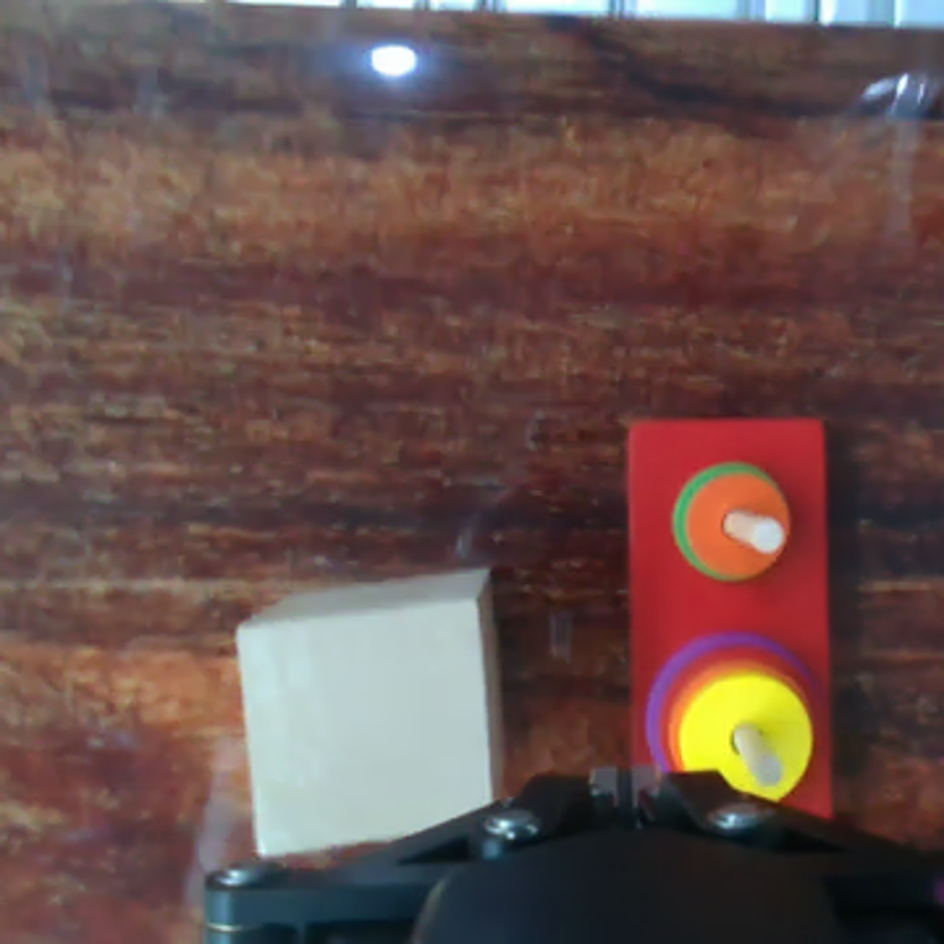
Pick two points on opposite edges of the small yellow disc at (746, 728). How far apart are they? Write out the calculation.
True span ≈ 3.6 cm
Endpoints: (689, 706), (811, 754)
Apparent span = √((811 − 689)² + (754 − 706)²) = 131 px
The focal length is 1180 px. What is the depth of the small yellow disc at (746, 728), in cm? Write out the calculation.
Depth = focal length × true span ÷ apparent span = 1180 × 3.6 ÷ 131 = 32.4 cm
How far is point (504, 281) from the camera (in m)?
0.359
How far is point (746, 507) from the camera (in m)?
0.340
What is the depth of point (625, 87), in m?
0.362
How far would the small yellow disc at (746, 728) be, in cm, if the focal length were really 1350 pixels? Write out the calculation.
Depth = focal length × true span ÷ apparent span = 1350 × 3.6 ÷ 131 = 37.1 cm
